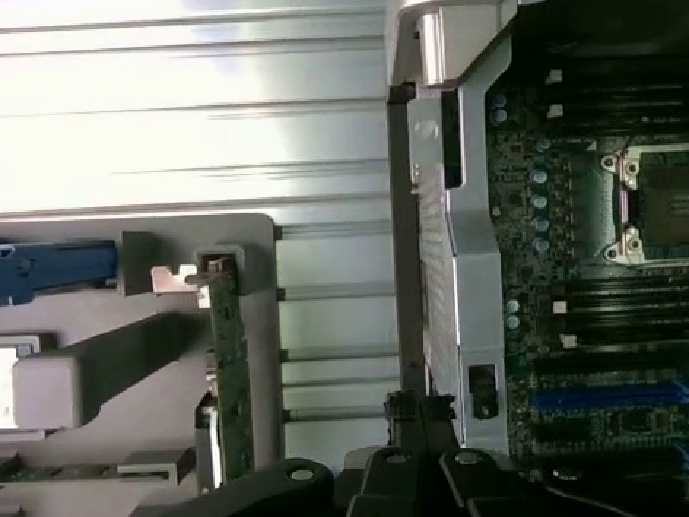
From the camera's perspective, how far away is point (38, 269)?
0.26 meters

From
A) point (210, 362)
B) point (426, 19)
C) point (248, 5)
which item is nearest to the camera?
point (426, 19)

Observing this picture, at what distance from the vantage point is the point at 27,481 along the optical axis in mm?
354

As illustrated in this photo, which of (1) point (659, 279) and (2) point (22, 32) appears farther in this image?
(2) point (22, 32)

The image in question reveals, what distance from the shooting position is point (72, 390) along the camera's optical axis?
0.23 metres

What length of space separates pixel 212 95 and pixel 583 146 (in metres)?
0.23

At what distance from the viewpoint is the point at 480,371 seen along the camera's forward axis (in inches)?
7.94

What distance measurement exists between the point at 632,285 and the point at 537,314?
0.06m

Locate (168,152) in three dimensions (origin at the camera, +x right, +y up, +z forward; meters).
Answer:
(-0.112, 0.068, 0.375)

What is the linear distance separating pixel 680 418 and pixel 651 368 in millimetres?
38

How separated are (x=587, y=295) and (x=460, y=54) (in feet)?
0.66

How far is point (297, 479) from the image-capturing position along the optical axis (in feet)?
0.33

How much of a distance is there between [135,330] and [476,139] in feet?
0.67

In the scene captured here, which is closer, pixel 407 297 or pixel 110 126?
pixel 407 297

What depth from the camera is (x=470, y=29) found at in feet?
0.65

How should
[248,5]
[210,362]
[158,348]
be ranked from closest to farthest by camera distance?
[210,362]
[158,348]
[248,5]

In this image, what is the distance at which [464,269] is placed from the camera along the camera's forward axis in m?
0.20

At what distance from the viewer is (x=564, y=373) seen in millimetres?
344

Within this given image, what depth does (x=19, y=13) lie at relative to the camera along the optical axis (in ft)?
1.24

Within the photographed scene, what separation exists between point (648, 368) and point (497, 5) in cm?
25.3

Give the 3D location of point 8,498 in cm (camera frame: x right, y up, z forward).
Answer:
(-21.4, -15.3, 38.4)

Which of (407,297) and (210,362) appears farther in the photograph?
(407,297)

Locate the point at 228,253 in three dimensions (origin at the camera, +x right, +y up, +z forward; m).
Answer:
(-0.065, 0.003, 0.332)
